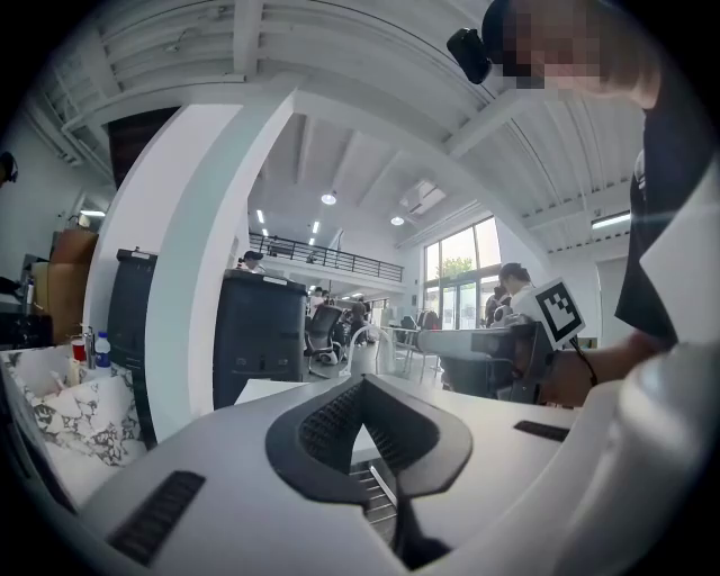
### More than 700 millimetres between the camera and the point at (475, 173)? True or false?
True.

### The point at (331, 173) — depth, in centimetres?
532.5 centimetres, roughly.

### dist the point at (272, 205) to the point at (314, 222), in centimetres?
Roughly 176.1 centimetres.

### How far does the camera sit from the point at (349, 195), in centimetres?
That's 606.6 centimetres.

